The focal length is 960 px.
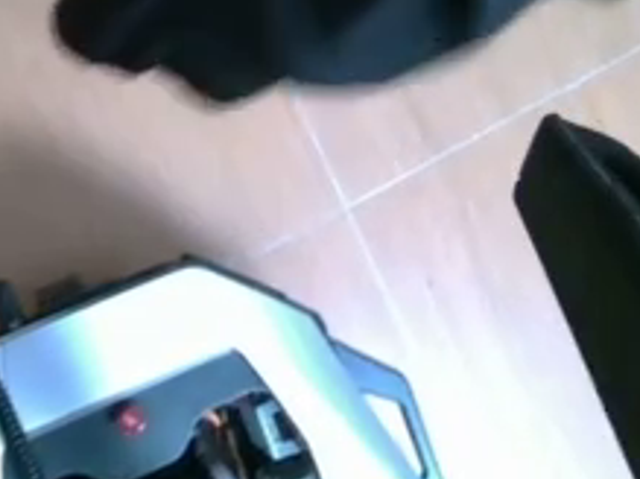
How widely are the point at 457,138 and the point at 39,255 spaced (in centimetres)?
62.0

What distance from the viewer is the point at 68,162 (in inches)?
47.32

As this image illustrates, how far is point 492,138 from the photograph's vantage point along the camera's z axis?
57.32 inches

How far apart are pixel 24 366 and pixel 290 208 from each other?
50.4cm

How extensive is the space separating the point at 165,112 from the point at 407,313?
44.3 cm

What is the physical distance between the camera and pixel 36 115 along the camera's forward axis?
1182 millimetres

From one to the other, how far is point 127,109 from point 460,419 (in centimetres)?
64.0

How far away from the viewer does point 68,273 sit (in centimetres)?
120.5

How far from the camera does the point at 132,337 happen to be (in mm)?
979

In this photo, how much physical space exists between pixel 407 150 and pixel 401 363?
298mm

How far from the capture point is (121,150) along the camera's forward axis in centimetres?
123.0

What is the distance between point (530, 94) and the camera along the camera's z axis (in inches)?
58.33

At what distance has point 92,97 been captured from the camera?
121.2 cm

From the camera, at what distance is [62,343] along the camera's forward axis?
94.4 centimetres

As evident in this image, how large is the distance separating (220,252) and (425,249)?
0.985ft

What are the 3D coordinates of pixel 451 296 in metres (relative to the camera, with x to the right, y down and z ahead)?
(0.174, 0.078, 1.427)

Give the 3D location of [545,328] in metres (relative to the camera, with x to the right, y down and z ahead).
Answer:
(0.308, 0.125, 1.485)

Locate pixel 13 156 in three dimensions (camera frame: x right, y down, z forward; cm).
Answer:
(-39.0, -10.6, 117.1)
